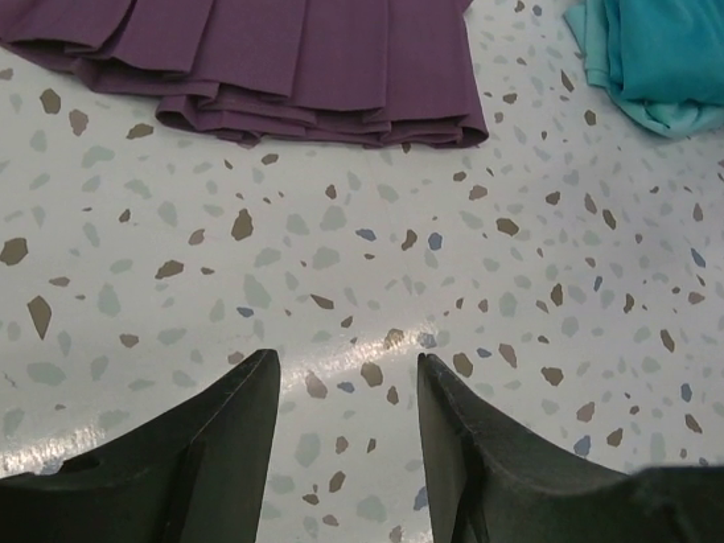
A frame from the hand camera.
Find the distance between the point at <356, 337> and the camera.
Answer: ~14.3 inches
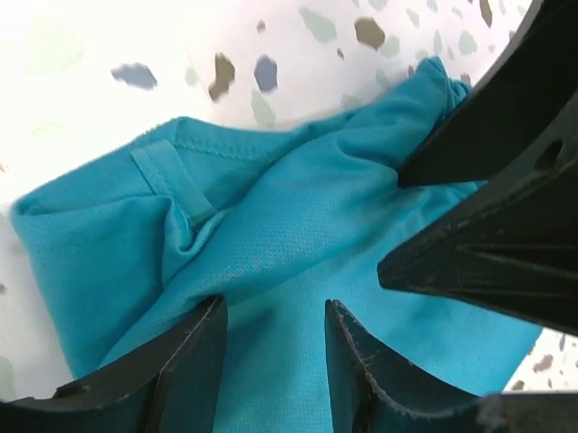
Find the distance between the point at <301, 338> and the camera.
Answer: ~6.6 inches
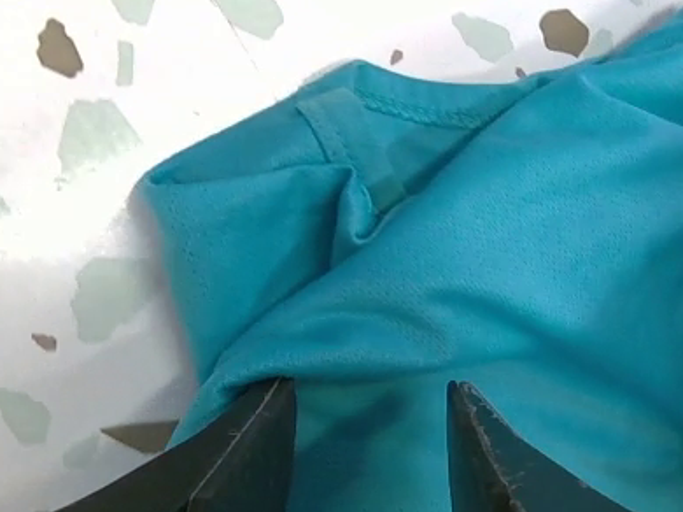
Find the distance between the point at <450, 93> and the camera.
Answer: ~7.5 inches
